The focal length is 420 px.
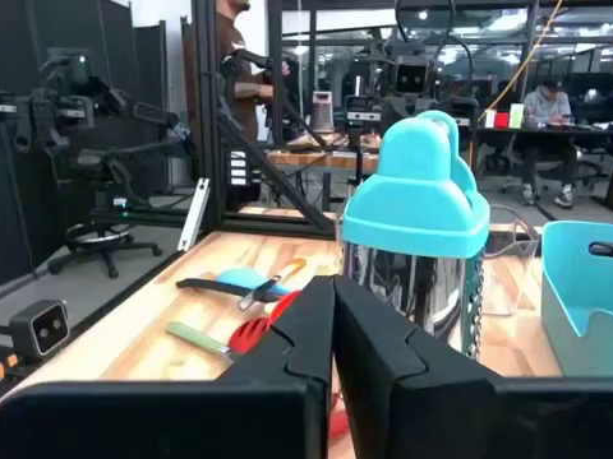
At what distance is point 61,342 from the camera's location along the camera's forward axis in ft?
1.440

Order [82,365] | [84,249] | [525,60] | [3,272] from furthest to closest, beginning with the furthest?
[525,60] > [84,249] > [3,272] > [82,365]

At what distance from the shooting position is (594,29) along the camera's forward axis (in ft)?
13.116

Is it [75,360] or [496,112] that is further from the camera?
[496,112]

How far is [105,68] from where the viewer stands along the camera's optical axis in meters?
2.973

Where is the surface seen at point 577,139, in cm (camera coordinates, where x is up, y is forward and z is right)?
(88.6, 409.6, 267.1)

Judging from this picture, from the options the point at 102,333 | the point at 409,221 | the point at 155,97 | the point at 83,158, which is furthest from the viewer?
the point at 155,97

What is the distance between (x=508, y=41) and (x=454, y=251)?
481.0 centimetres

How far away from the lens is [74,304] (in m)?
2.230

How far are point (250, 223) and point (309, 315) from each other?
75.3cm

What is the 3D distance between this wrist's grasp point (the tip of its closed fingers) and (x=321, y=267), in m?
0.561

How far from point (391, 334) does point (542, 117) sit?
4.758m

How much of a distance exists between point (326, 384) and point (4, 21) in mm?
2879

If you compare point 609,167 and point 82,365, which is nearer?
point 82,365

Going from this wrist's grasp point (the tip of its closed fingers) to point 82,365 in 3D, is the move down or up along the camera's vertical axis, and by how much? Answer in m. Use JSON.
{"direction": "down", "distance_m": 0.122}

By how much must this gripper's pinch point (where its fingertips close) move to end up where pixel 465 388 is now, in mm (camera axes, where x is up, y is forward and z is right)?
(2, -69, 7)

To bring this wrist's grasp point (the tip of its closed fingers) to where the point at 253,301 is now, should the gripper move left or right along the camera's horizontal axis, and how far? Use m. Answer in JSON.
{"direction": "left", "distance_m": 0.075}

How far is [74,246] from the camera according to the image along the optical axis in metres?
2.814

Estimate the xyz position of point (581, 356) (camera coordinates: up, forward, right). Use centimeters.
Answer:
(-10.7, 35.3, 23.2)

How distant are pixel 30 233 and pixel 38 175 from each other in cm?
36.0

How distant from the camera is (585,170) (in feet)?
14.527

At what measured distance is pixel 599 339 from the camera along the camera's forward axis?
0.321 m

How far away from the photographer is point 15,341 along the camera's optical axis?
40.8 cm

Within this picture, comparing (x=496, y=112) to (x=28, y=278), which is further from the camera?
(x=496, y=112)

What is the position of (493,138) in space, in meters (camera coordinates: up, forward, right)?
(0.912, 4.159, 1.865)

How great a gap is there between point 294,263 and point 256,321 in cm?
20.1

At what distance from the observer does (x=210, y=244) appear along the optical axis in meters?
0.762
